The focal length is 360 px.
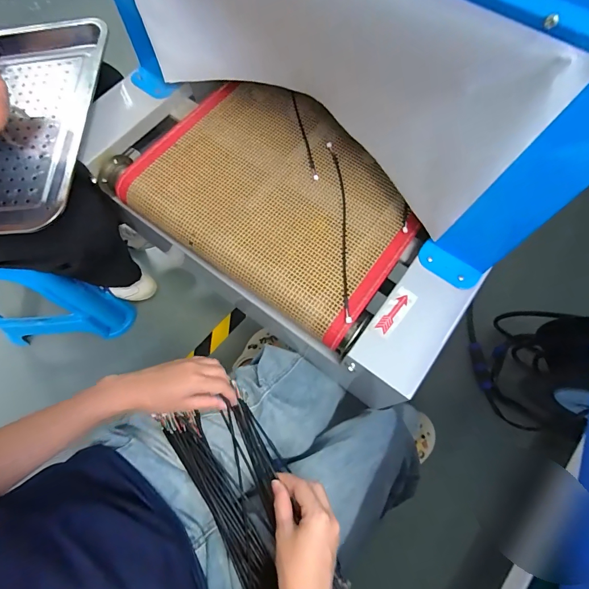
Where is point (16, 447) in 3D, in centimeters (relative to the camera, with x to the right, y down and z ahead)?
(-28.2, 15.6, 36.6)

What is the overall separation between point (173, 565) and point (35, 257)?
18.70 inches

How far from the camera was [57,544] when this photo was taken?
1.030 feet

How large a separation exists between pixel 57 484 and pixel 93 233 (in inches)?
14.60

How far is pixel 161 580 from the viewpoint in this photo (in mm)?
327

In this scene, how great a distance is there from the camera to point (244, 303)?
3.481 feet

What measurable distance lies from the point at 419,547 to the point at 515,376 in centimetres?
54.2

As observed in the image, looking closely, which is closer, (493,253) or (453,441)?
(493,253)

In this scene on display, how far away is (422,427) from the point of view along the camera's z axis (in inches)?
35.62

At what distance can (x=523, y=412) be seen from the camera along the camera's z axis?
3.066 feet

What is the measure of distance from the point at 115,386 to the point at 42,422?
75mm

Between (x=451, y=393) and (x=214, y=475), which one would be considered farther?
(x=451, y=393)

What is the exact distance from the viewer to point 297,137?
0.55 metres

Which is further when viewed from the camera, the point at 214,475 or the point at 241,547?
the point at 214,475

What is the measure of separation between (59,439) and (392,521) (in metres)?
1.05

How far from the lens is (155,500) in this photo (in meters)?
0.40

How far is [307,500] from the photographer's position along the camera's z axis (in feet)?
1.19

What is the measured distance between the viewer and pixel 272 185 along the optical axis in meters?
0.53

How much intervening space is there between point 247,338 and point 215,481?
602mm

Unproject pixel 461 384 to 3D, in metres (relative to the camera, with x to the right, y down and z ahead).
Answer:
(0.468, 0.251, 1.011)

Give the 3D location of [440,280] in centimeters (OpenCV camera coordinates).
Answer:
(18.6, -1.8, 45.7)

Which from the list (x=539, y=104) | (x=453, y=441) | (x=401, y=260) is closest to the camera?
(x=539, y=104)

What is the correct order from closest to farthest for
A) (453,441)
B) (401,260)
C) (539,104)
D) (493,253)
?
(539,104) < (493,253) < (401,260) < (453,441)
